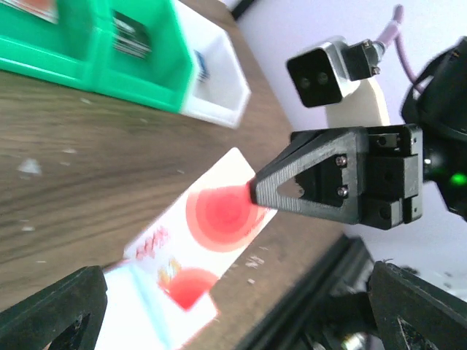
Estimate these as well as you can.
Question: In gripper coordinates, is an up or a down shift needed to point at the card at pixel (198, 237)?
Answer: down

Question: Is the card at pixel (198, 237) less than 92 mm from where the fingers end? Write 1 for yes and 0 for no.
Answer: 1

